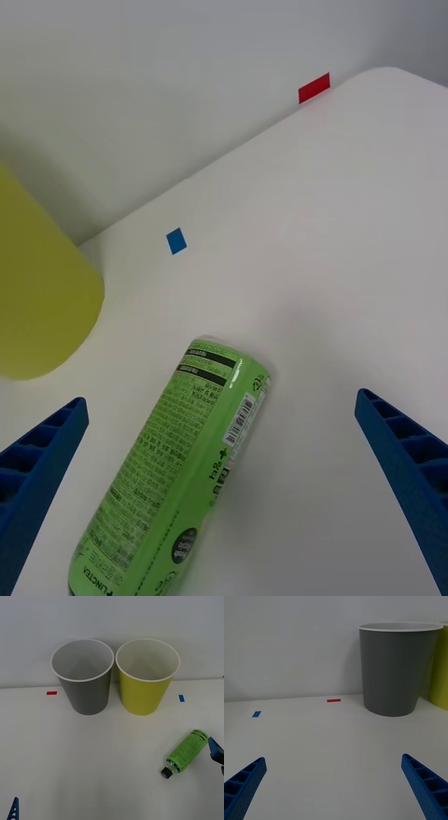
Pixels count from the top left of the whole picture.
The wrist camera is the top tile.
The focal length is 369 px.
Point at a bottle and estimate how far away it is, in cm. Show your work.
Position in the image: (172, 474)
Endpoints: (125, 458), (214, 502)
Size in the image = √((214 − 125)² + (502 − 458)²) = 99 px
Actual size ≈ 6.2 cm
Distance = focal length × actual size ÷ size in the image = 369 × 6.2 ÷ 99 = 23.1 cm
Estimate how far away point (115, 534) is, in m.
0.201
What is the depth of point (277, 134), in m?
0.460
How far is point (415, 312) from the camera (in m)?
0.267
